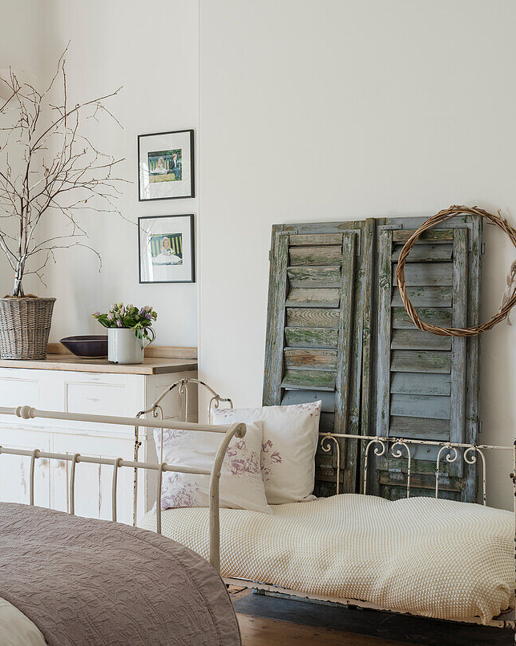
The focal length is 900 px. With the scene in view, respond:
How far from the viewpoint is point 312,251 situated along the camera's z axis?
11.3 feet

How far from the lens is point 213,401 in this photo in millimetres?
3682

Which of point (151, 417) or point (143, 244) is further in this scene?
point (143, 244)

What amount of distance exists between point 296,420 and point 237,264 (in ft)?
2.47

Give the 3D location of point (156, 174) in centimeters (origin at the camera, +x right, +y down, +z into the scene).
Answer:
(-47, -69, 420)

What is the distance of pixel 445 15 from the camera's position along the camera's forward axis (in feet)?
10.6

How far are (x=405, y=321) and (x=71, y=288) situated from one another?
1931 mm

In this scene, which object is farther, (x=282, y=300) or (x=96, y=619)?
(x=282, y=300)

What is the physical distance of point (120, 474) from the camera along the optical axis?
145 inches

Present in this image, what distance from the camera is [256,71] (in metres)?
3.61

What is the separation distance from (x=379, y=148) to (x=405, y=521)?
1396 millimetres

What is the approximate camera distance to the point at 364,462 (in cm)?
327

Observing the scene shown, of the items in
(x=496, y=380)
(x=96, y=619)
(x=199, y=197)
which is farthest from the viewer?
(x=199, y=197)

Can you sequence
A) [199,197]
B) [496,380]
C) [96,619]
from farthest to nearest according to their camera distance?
[199,197] → [496,380] → [96,619]

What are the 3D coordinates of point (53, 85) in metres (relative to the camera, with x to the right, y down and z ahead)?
(-1.02, -1.18, 4.50)

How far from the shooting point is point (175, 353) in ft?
13.5

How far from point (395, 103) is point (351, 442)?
1.25m

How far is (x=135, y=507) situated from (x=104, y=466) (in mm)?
619

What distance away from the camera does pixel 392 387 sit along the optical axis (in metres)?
3.22

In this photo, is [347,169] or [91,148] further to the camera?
[91,148]

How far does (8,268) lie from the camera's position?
4.49 metres

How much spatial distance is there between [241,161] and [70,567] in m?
2.27

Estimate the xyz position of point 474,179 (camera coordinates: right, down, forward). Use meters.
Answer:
(0.77, -0.51, 3.19)
